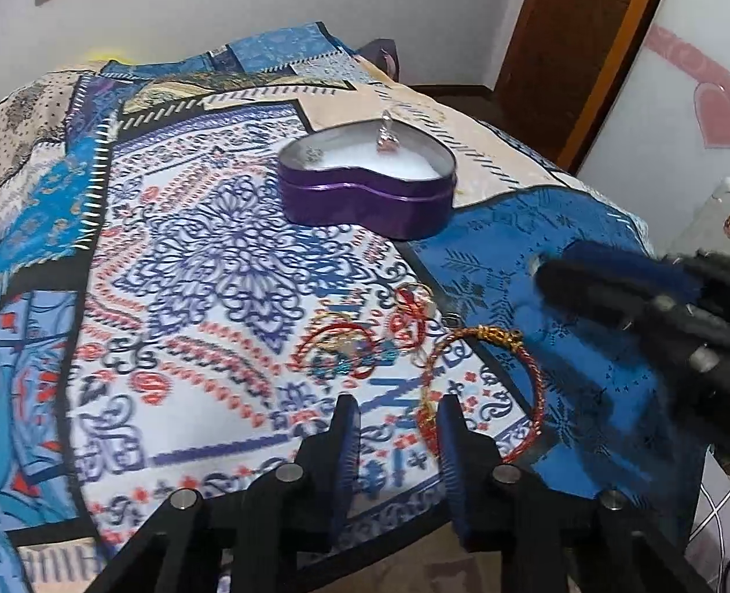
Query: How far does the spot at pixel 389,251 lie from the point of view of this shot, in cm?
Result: 18.5 centimetres
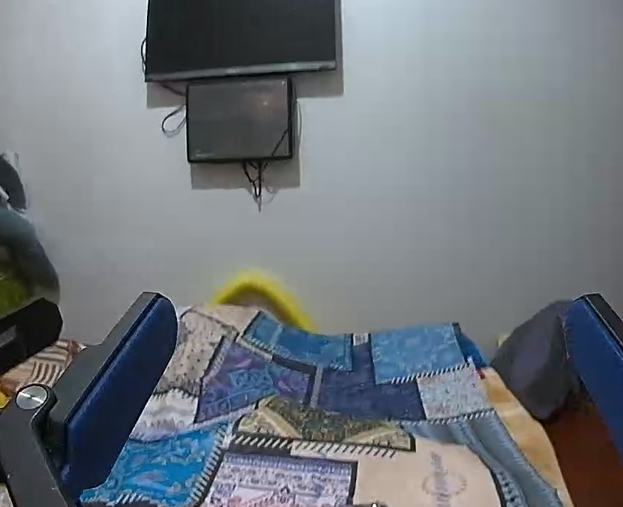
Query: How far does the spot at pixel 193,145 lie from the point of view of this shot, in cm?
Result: 163.0 centimetres
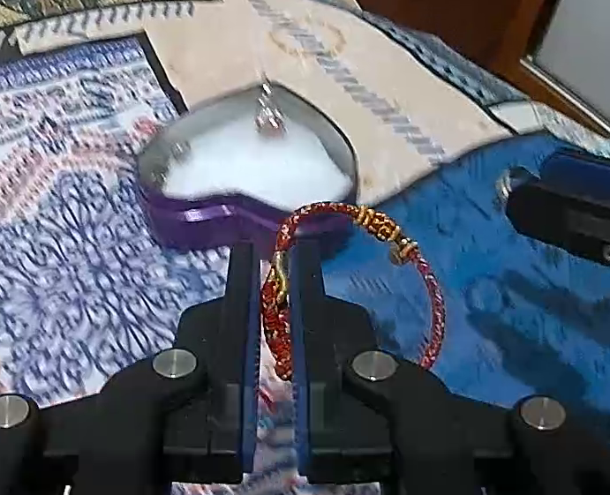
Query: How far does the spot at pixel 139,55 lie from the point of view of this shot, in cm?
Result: 32.5 centimetres
